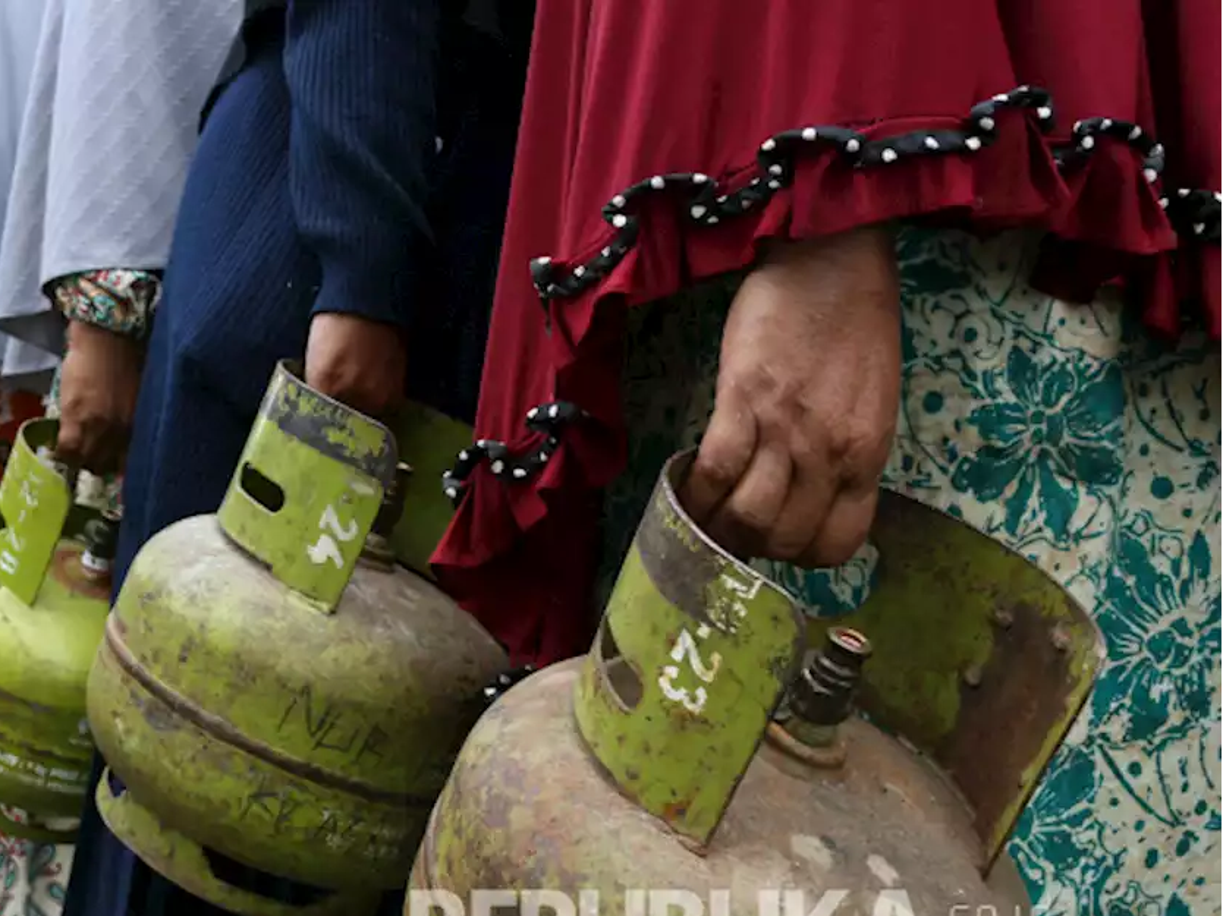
Depth check: which is nearer the camera, the rusty gas cylinder at column 285, row 679 or the black and white beaded trim at column 775, row 182? Reply in plain English.

The black and white beaded trim is the nearer one.

Measure how far the black and white beaded trim at column 775, row 182 and the rusty gas cylinder at column 285, row 679 are from each other. Reply in plain English.

It's about 47 centimetres.

Which lies at a shorter distance from the camera: the surface at column 1024, row 400 or the surface at column 66, row 595? Reply in plain English.

Should be the surface at column 1024, row 400.

Which object, the surface at column 772, row 406 or the surface at column 63, row 755, has more distance to the camera? Reply in plain English.

The surface at column 63, row 755 sits farther back.

How far do you reckon the surface at column 1024, row 400 is from the surface at column 66, row 595? Reply in plain English.

92 centimetres or so.

